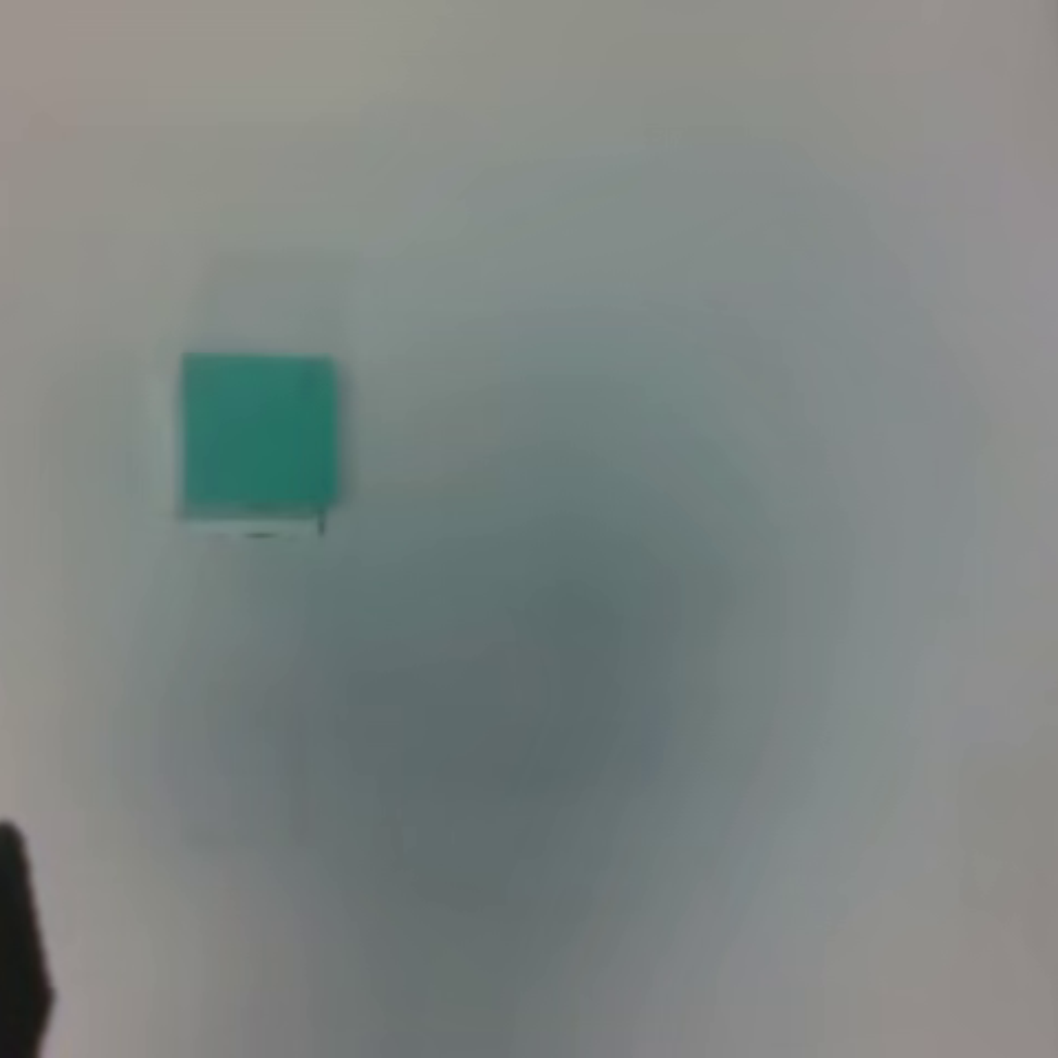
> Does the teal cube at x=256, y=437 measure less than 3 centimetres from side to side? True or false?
false
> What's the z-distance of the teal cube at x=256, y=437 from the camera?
The depth is 35.7 centimetres.
